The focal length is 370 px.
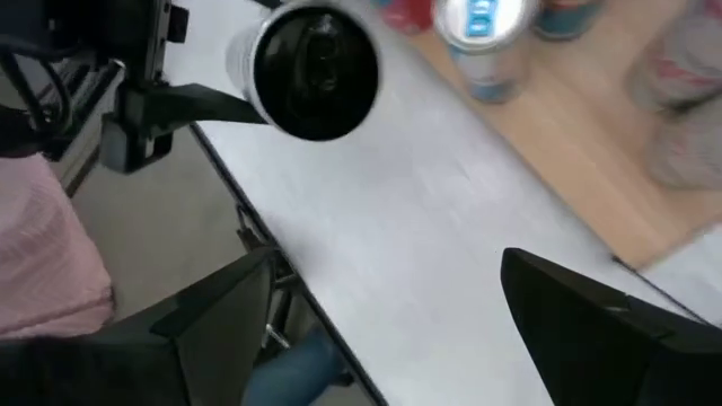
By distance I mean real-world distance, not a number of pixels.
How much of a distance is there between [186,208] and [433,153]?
56.89 inches

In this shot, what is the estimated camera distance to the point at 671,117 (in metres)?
0.254

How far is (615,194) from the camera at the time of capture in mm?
281

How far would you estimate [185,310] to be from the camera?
65 mm

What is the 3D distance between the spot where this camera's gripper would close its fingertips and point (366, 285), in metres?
0.314

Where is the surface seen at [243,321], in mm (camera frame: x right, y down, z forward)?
(-24, 25, 78)

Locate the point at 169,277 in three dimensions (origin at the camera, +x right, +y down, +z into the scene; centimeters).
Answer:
(-84.1, 33.2, 162.9)

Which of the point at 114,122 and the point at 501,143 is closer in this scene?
the point at 114,122

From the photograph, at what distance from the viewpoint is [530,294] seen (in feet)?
0.321

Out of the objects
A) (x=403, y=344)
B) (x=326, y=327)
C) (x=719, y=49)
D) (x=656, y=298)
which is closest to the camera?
(x=719, y=49)

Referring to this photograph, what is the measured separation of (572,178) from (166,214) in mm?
1683

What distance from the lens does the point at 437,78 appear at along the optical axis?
1.238 feet

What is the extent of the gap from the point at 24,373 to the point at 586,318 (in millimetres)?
92

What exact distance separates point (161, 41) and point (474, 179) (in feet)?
0.939

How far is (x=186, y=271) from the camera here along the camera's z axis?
1582 mm

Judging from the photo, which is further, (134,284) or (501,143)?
(134,284)

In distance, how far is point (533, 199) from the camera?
344 millimetres

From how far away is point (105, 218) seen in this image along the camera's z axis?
1.800m

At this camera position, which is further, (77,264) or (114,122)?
(77,264)

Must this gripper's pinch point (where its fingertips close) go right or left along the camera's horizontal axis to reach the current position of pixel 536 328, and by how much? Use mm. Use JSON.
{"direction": "right", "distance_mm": 36}

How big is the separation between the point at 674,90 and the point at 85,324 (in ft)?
7.002

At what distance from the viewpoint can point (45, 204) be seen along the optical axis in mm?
1790

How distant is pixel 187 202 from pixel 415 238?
141.9 cm

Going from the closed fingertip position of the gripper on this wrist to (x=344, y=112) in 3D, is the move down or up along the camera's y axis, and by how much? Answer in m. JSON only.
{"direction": "up", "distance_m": 0.057}

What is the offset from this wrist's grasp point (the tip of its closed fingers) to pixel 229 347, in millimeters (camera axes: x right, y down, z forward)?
(-36, 10, -37)

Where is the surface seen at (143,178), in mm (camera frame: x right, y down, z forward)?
(-986, -116, 1677)

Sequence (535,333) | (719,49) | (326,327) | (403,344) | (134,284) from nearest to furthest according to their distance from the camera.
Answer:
1. (535,333)
2. (719,49)
3. (403,344)
4. (326,327)
5. (134,284)
